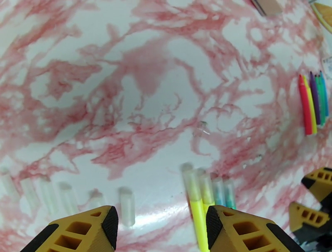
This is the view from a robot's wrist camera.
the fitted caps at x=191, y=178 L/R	Right.
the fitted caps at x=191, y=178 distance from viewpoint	19 centimetres.
